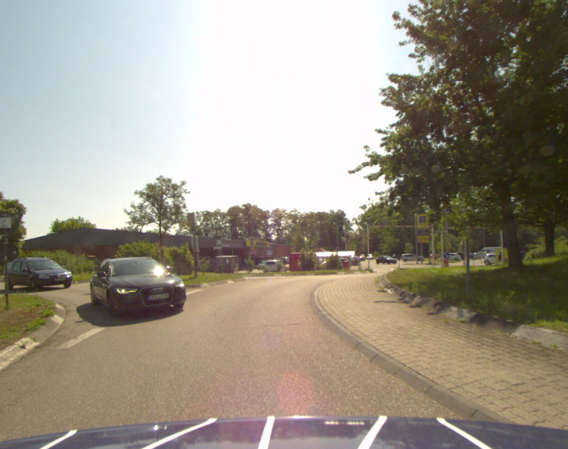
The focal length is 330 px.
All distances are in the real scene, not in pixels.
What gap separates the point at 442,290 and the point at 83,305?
1132 centimetres

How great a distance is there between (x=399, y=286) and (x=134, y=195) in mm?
14239

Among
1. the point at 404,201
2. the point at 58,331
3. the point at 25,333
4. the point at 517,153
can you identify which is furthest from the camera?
the point at 404,201

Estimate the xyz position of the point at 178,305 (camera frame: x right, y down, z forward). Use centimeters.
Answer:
(-268, 203, 803)

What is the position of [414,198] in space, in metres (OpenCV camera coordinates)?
(3.77, -0.71, 9.90)

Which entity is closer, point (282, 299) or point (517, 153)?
point (517, 153)

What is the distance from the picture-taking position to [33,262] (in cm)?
1623

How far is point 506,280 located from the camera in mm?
9968

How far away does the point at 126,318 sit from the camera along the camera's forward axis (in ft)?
27.2

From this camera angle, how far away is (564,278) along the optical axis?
860cm

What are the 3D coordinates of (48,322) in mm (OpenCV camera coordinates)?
(-5785, 2402, 7680)

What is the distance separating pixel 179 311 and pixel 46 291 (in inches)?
470

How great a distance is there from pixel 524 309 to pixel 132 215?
53.6 ft

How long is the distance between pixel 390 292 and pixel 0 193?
186 feet

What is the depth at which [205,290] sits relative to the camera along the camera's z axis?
13.5 m

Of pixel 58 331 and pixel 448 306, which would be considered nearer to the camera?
pixel 448 306

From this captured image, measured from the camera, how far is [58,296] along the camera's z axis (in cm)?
1361

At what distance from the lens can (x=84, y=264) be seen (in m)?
38.5

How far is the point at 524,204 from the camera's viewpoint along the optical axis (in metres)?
8.50

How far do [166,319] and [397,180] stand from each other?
331 inches

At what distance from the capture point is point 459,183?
8438 mm

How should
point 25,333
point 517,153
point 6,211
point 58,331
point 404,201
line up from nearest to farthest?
point 25,333 → point 58,331 → point 517,153 → point 404,201 → point 6,211
